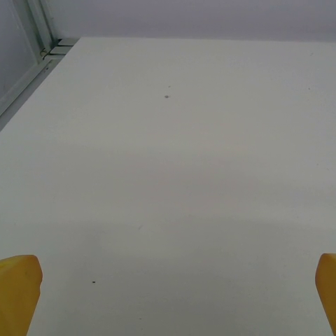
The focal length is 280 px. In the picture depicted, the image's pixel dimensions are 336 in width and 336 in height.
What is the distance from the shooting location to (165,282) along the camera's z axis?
0.520 feet

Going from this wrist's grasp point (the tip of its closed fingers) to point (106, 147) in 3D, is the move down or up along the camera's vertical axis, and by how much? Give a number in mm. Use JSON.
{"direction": "up", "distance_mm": 52}

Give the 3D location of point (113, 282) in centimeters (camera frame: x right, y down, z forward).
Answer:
(-3.2, 6.7, 15.9)

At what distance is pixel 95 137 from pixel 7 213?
94mm

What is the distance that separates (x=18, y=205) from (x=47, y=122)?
0.098m

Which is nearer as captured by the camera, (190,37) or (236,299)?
(236,299)

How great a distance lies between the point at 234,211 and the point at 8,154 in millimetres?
194

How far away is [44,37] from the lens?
38.9cm

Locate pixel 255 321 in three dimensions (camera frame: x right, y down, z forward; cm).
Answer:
(4.6, 8.1, 14.3)

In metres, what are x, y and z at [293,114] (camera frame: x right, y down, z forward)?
(0.122, -0.052, 0.265)

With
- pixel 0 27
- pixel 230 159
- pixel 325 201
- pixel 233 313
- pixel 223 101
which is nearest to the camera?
pixel 233 313

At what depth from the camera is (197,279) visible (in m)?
0.159

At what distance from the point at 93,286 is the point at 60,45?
0.373m

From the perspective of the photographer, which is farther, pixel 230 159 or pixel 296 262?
pixel 230 159

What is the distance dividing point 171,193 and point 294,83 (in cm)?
20.6

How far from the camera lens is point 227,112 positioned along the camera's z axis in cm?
26.9

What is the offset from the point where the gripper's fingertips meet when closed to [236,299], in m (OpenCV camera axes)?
(0.036, 0.038, 0.058)

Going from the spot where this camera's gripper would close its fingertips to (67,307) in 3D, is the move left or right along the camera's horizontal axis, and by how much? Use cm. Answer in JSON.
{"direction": "left", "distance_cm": 5.7}

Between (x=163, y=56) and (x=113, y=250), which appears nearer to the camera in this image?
(x=113, y=250)

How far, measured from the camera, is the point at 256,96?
287 millimetres

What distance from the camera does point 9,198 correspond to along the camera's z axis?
0.202 m

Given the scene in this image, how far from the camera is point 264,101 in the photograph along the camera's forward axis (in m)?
0.281

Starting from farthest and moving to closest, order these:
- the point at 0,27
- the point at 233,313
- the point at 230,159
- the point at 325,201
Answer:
the point at 0,27
the point at 230,159
the point at 325,201
the point at 233,313

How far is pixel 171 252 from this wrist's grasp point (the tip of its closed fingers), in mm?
80

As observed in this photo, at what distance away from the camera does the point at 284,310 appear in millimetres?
147

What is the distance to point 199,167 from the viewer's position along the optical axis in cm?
22.0

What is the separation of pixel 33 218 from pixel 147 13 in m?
0.302
